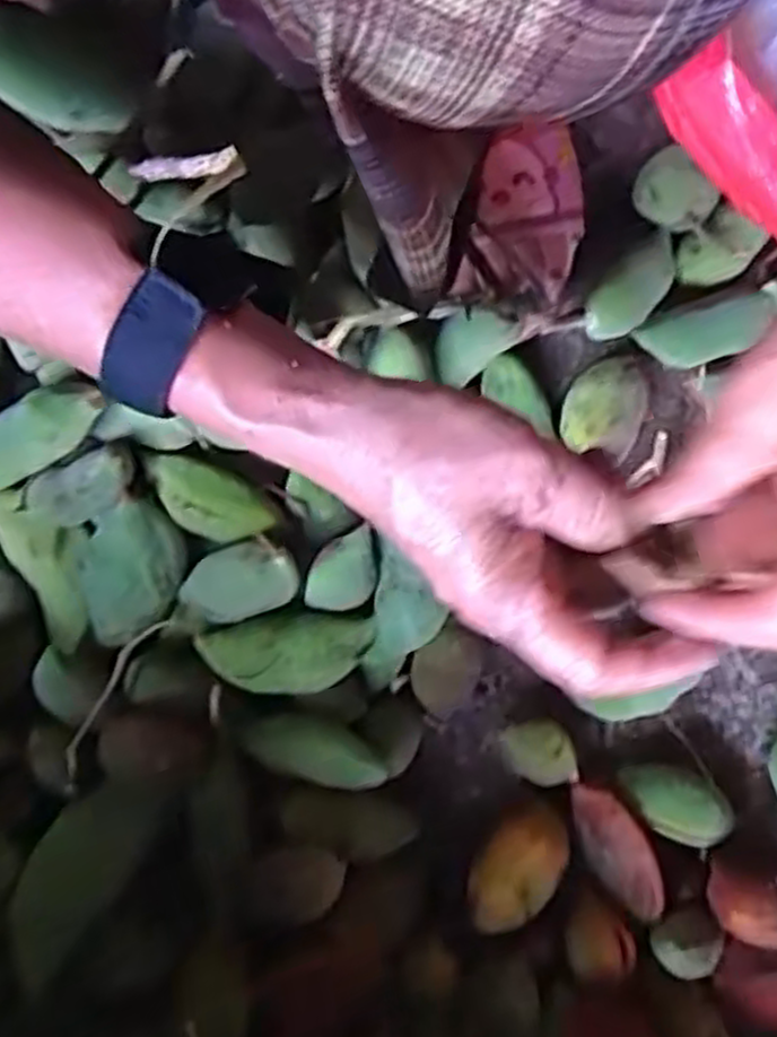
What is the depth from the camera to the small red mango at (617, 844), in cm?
39.5
